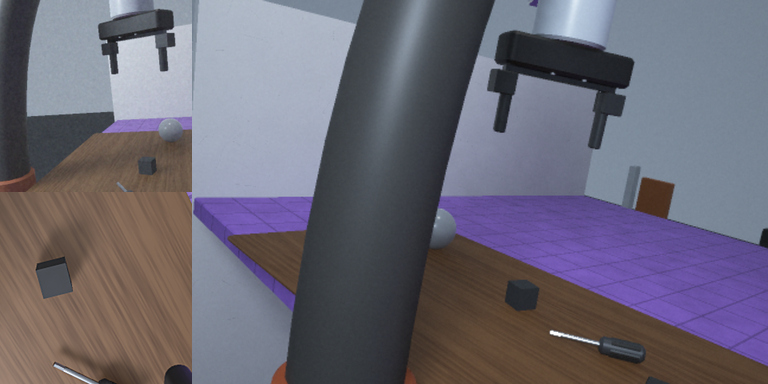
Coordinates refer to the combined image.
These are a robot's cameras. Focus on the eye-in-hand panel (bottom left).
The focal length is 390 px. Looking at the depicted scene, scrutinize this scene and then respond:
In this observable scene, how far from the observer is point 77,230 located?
0.32m

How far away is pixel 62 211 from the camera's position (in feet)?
1.04

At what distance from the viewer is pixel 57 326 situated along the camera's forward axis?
34.7 cm

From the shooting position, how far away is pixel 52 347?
0.35m

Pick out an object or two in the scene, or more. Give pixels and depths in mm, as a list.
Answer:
- block (54, 277): 309 mm
